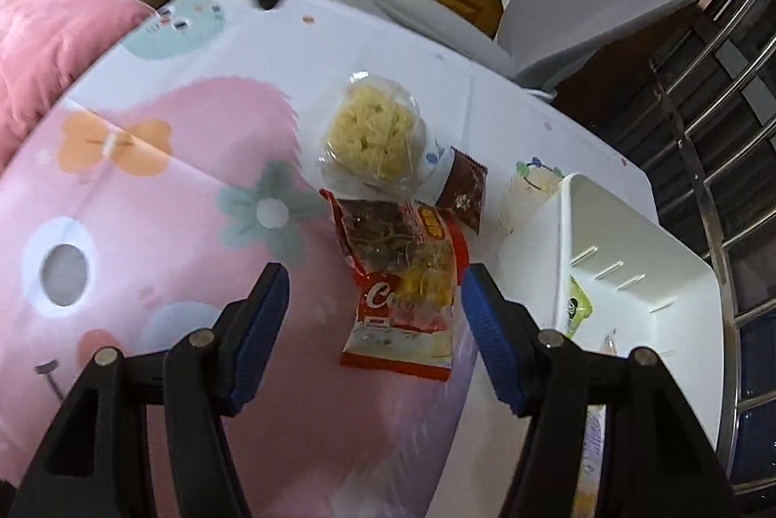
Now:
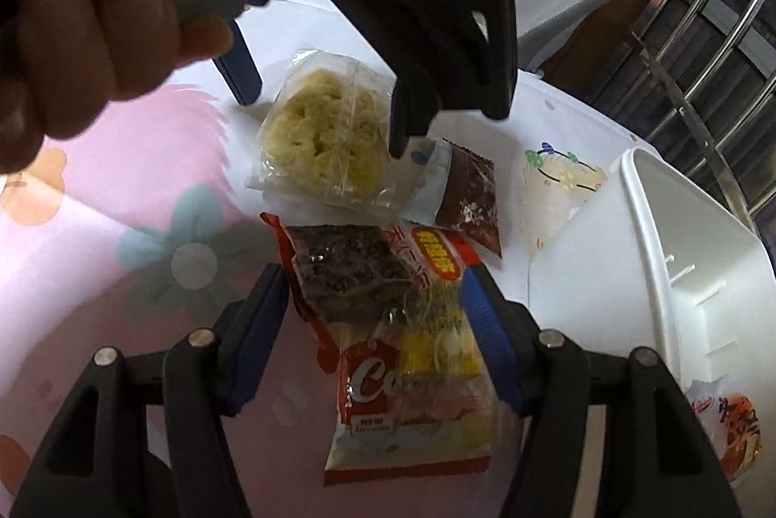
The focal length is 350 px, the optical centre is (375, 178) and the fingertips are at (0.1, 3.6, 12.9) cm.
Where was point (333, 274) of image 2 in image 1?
[366, 229]
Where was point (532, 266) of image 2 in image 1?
[501, 246]
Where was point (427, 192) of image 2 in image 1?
[433, 183]
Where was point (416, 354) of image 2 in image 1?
[409, 281]
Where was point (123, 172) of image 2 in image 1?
[219, 144]
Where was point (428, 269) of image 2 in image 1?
[425, 232]
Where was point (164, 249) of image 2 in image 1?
[250, 201]
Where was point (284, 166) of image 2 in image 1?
[340, 154]
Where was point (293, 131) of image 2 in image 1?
[348, 132]
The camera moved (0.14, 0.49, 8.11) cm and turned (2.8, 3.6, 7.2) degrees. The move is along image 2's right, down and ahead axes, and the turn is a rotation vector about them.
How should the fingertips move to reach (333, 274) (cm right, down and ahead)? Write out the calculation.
Match in image 1: (366, 229)
Lens distortion: too large to triangulate
Depth by eye ~ 11.8 cm
Right of the camera = (x - centre x) * depth / focal length = (333 - 375) * 11.8 / 350 = -1.4 cm
Down from the camera = (y - centre y) * depth / focal length = (274 - 178) * 11.8 / 350 = 3.2 cm
From the fingertips = (right, down, depth) - fingertips = (-1.4, 3.2, 11.8) - (0.1, 3.6, 12.9) = (-1.5, -0.4, -1.1) cm
Between the fingers? yes
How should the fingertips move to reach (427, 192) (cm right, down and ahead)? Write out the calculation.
Match in image 1: (433, 183)
Lens distortion: small
Without the rotation = (433, 183) rotated by (-2.8, -3.6, -7.2) degrees = (412, 194)
Parallax in x = 412 - 427 = -15 px
Pixels from centre = 412 - 375 = 37 px
Depth = (focal length * move right - pixels from centre * move ahead) / parallax = (350 * 0.14 - 37 * 8.11) / (-15) = (49 - 300.07) / (-15) = -251.07 / (-15) = 16.7 cm
Right of the camera = (x - centre x) * depth / focal length = (427 - 375) * 16.7 / 350 = 2.5 cm
Down from the camera = (y - centre y) * depth / focal length = (192 - 178) * 16.7 / 350 = 0.7 cm
From the fingertips = (right, down, depth) - fingertips = (2.5, 0.7, 16.7) - (0.1, 3.6, 12.9) = (2.4, -2.9, 3.8) cm
Between the fingers? no
